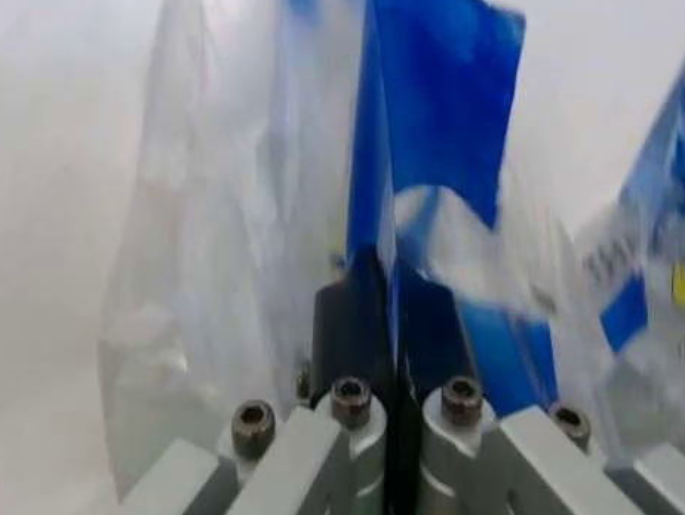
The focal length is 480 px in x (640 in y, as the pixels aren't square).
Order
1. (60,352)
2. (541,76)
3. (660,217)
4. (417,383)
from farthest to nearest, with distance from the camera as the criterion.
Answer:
(660,217) → (541,76) → (60,352) → (417,383)

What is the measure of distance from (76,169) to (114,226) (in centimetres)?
3.6

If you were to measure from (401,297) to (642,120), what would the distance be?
59.4cm

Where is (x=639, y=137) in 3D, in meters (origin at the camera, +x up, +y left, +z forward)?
(0.110, -0.365, 0.595)

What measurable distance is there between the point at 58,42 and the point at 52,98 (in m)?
0.023

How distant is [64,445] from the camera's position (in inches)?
14.35

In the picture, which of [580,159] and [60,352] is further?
[580,159]

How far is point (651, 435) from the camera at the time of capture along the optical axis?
631 millimetres

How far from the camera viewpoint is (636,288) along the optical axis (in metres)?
0.583

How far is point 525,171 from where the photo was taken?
1.636 feet

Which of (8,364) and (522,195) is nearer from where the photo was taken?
(8,364)

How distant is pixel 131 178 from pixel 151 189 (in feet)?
0.042

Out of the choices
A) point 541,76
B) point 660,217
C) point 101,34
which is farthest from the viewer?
point 660,217

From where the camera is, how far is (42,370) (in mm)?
324

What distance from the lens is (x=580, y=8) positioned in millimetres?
421

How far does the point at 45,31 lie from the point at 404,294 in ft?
0.719

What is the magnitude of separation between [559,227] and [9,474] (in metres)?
0.590

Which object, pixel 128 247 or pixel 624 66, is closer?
pixel 128 247

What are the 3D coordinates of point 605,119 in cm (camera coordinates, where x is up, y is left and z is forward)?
(11.3, -28.9, 53.3)

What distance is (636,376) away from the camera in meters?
0.595

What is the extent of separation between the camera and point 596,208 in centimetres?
62.7

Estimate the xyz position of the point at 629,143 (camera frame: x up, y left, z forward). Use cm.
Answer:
(10.4, -34.8, 58.9)

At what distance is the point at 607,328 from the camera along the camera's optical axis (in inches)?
23.23
